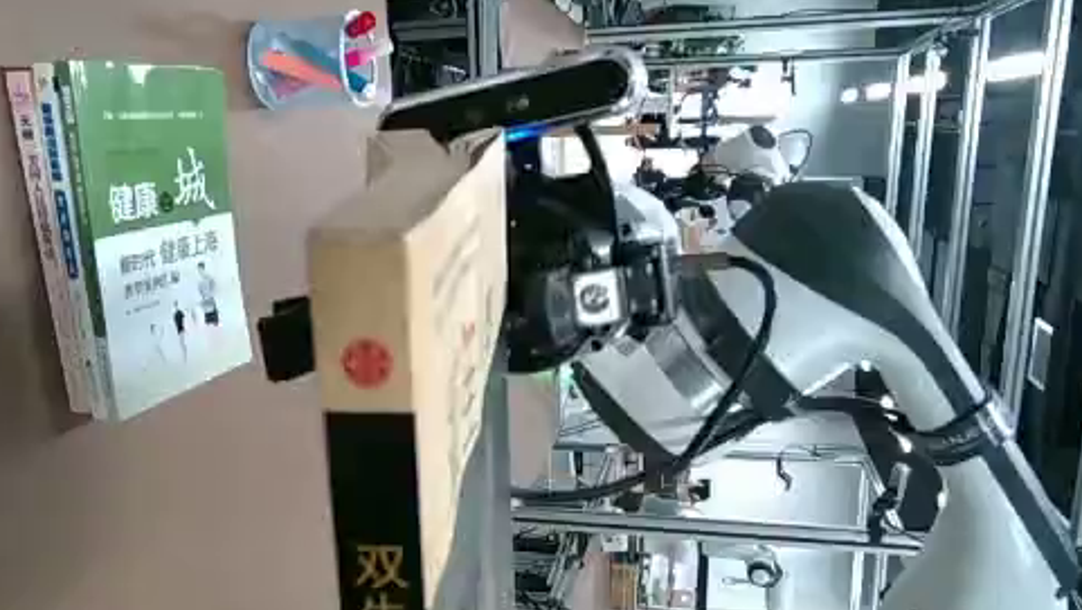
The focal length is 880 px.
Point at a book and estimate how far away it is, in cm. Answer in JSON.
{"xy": [142, 124], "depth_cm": 60.4}
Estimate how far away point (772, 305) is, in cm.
44.1
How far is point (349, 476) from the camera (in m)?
0.10
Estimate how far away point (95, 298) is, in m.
0.58
